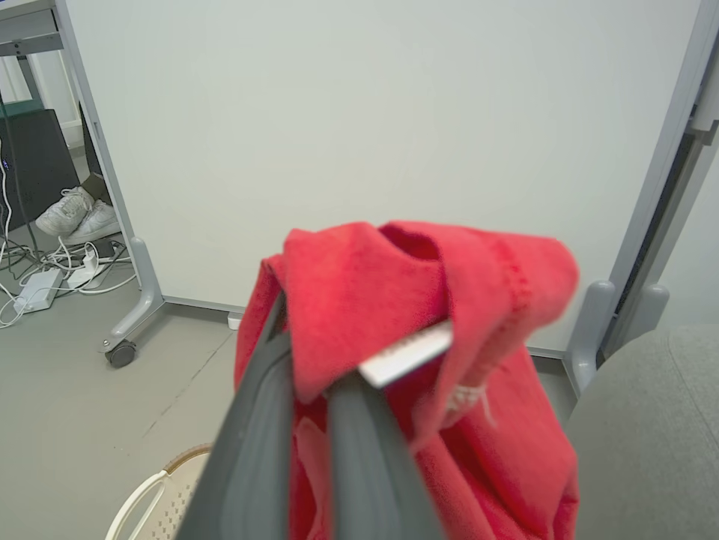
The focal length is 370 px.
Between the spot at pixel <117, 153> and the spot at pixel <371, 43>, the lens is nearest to the spot at pixel <371, 43>.
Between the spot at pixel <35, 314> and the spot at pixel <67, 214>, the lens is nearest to the spot at pixel <35, 314>.
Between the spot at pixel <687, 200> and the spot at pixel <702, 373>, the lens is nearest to the spot at pixel <702, 373>.
